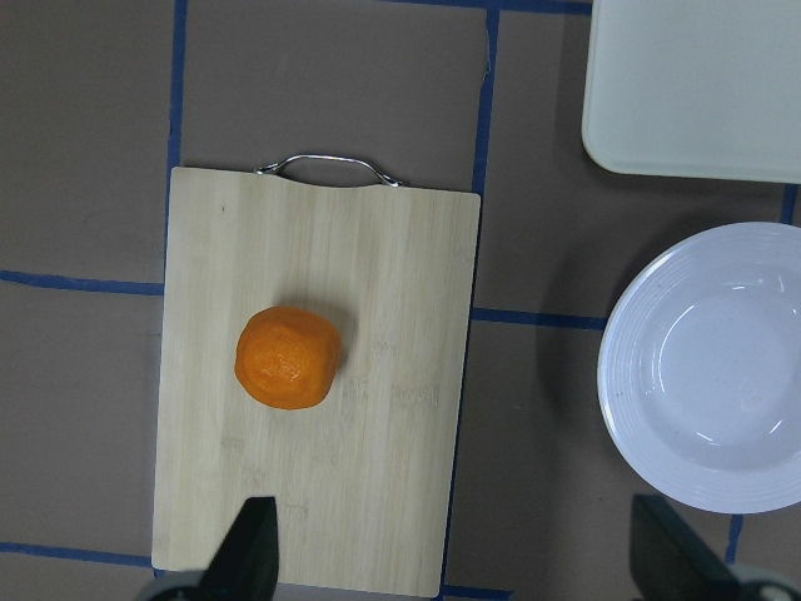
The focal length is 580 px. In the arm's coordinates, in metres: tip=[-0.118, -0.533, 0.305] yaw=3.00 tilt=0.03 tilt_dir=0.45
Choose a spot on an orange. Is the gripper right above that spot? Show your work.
Orange: at (290, 347)
Where the gripper would land: (428, 328)
Offset right in the image ≈ -0.096 m
Offset up in the image ≈ -0.001 m
Image right, in the arm's axes = (cos(yaw), sin(yaw)) = (cos(3.00), sin(3.00)) = (-0.990, 0.141)
Image up, in the arm's axes = (-sin(yaw), cos(yaw)) = (-0.141, -0.990)
Move = offset right * image right + offset up * image up = -0.096 * (-0.990, 0.141) + (-0.001) * (-0.141, -0.990) = (0.095, -0.013) m
Goal = tip + move = (-0.118, -0.533) + (0.095, -0.013) = (-0.023, -0.546) m
Length of the move = sqrt(0.095^2 + (-0.013)^2) = 0.096 m
Lined up (within 0.02 m)? 0.096 >= 0.02, so no
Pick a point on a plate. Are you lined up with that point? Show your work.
Plate: at (698, 362)
Where the gripper would land: (428, 328)
Offset right in the image ≈ 0.214 m
Offset up in the image ≈ -0.028 m
Image right, in the arm's axes = (cos(yaw), sin(yaw)) = (cos(3.00), sin(3.00)) = (-0.990, 0.141)
Image up, in the arm's axes = (-sin(yaw), cos(yaw)) = (-0.141, -0.990)
Move = offset right * image right + offset up * image up = 0.214 * (-0.990, 0.141) + (-0.028) * (-0.141, -0.990) = (-0.208, 0.058) m
Goal = tip + move = (-0.118, -0.533) + (-0.208, 0.058) = (-0.326, -0.475) m
Length of the move = sqrt((-0.208)^2 + 0.058^2) = 0.216 m
Lined up (within 0.02 m)? 0.216 >= 0.02, so no
